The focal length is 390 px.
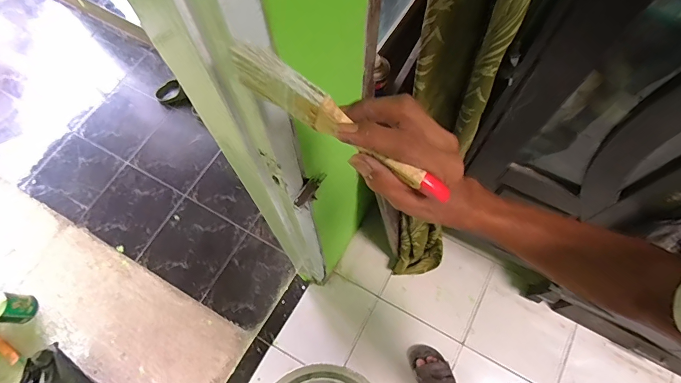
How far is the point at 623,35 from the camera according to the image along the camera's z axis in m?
0.628

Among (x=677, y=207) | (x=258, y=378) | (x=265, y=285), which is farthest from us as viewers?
(x=265, y=285)

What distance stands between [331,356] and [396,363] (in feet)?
0.712

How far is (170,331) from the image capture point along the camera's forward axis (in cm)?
138.7

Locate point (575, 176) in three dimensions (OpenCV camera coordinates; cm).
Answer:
(52.5, -3.3, 86.9)

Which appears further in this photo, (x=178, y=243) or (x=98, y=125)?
(x=98, y=125)

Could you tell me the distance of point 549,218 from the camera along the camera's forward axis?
0.353 meters

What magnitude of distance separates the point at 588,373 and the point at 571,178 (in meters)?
0.842

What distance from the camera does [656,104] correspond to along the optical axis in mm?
629

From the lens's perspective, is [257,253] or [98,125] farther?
[98,125]

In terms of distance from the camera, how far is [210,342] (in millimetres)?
1354

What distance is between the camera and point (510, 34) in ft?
1.725

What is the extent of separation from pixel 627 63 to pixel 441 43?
0.335m

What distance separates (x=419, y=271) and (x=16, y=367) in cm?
143.3

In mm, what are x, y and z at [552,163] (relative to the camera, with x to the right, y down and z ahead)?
(482, -65, 885)

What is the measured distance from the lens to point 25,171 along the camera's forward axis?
1.670m

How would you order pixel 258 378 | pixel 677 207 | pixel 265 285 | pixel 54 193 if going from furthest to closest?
pixel 54 193 → pixel 265 285 → pixel 258 378 → pixel 677 207

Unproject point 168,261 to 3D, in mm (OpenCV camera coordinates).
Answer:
(-654, 266, 1479)

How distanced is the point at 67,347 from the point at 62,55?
1.467 meters

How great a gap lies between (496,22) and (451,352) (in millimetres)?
1108

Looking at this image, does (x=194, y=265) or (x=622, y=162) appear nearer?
(x=622, y=162)

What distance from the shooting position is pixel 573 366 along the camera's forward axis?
1.321 metres

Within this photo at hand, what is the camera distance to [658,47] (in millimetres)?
607
